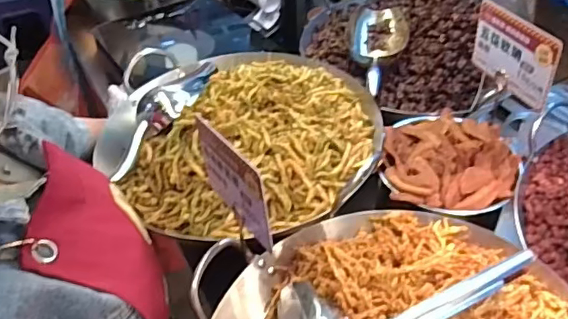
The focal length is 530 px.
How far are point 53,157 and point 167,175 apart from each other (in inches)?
9.40

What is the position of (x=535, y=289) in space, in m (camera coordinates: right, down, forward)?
(0.259, 0.133, 0.547)

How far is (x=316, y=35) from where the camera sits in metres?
0.933

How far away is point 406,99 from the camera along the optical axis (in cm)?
80.4

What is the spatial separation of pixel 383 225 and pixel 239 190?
19.7cm

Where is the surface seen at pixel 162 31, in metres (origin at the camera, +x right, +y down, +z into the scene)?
(-0.392, -0.414, 1.714)

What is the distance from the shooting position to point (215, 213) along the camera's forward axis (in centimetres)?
64.1

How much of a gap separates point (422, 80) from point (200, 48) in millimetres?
1017

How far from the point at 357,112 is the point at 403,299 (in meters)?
0.308

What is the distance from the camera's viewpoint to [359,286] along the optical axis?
1.799 feet

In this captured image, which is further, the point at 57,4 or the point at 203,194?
the point at 57,4

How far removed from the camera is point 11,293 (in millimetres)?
350

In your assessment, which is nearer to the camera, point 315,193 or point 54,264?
point 54,264

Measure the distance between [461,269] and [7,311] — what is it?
42.0 cm

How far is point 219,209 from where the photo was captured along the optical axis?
64.1 cm

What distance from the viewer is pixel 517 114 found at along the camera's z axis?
0.834m

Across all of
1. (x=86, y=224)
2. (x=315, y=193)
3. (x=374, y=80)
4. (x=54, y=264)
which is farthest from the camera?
(x=374, y=80)

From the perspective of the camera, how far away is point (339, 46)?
34.93 inches

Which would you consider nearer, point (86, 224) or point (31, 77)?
point (86, 224)

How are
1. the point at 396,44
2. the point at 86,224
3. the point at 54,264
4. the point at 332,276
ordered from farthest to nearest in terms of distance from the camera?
the point at 396,44, the point at 332,276, the point at 86,224, the point at 54,264

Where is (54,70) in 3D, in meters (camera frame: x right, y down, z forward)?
(-0.586, -0.228, 1.356)

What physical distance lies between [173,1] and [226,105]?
1.827ft

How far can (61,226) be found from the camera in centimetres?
43.5
